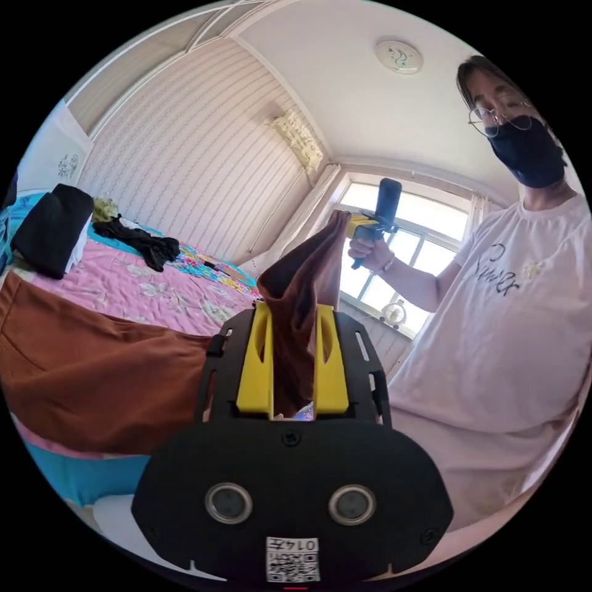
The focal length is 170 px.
depth from camera for point x=234, y=261
Answer in m.
Somewhere near 2.27 metres.

From the camera, how far is point x=212, y=232? Answer in m.
About 1.84 metres.

Work out which of point x=245, y=229 and point x=148, y=246 is closer to the camera.
Point x=148, y=246 is nearer.

How far away does point x=212, y=169 sit from the point where this was shot? Answer in m.
It's roughly 1.41 metres from the lens.

Quick one: depth of point x=253, y=255? Answer in m.
Estimated at 2.43 metres.

Straight-line distance, point x=253, y=255 to point x=212, y=169? Answer in m.
It comes to 1.30 metres.

In the actual world, point x=320, y=163 is how far from point x=212, y=232? Answer in m.
1.94 metres or so.

